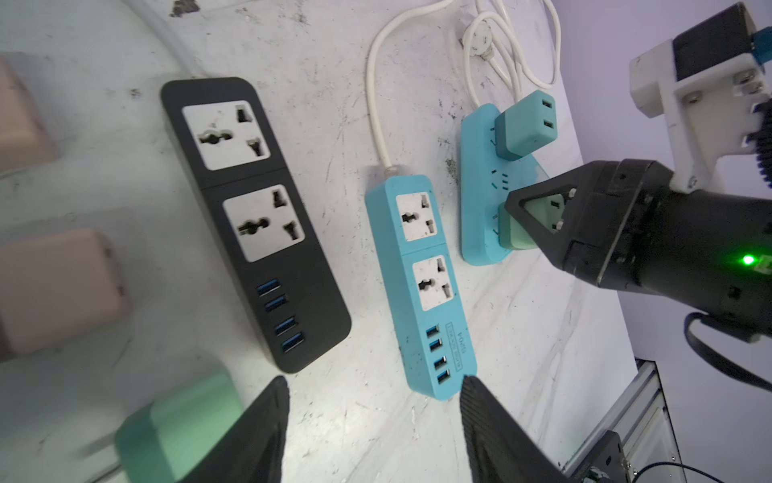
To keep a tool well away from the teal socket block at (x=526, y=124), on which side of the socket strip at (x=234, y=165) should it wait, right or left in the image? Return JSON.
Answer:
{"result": "left"}
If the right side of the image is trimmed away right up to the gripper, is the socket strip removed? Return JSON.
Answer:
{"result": "no"}
